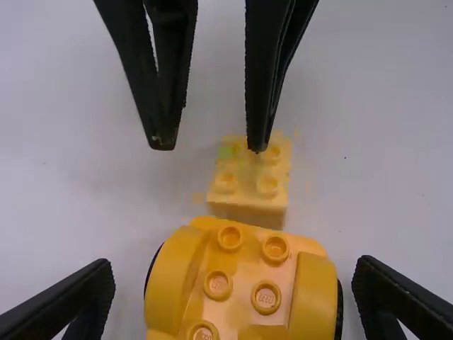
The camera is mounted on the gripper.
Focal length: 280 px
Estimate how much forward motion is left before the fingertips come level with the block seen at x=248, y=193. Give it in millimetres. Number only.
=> 25
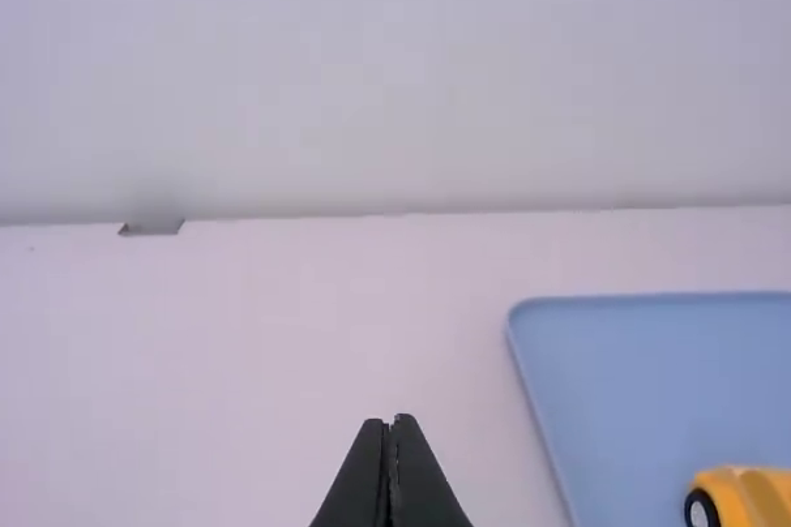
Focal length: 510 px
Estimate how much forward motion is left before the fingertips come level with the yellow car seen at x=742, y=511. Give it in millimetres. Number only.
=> 91
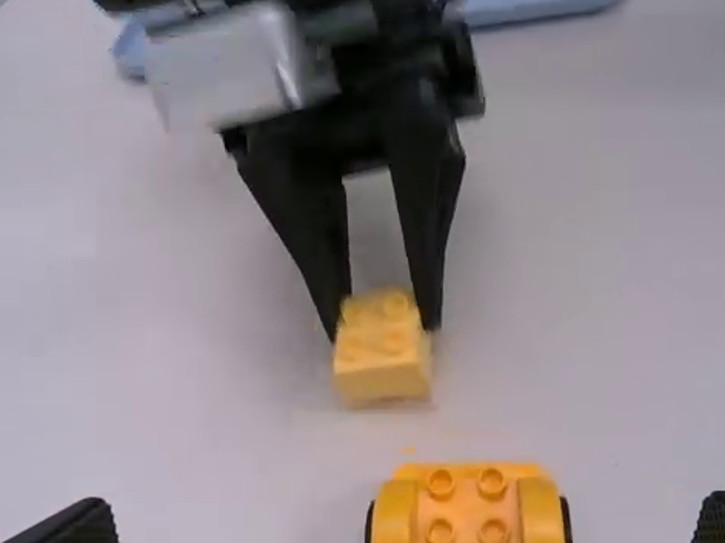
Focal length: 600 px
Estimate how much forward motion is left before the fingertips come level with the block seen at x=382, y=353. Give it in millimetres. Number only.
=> 117
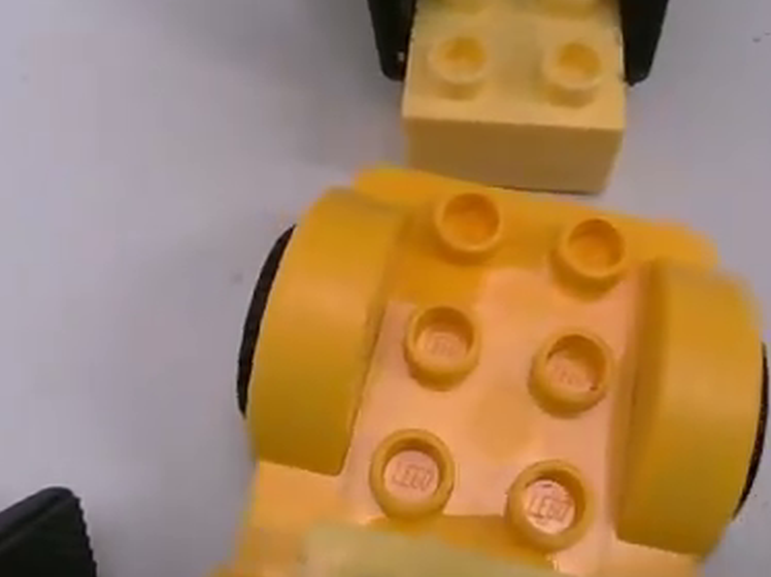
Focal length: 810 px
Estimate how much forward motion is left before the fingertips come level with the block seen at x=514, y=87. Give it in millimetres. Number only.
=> 42
